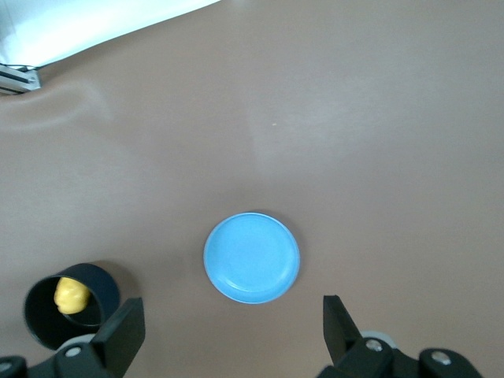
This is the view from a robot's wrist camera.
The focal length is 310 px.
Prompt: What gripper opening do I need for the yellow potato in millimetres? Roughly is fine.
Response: 66

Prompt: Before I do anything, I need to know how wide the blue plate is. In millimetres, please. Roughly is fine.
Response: 201

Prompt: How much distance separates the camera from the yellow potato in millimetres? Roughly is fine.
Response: 640

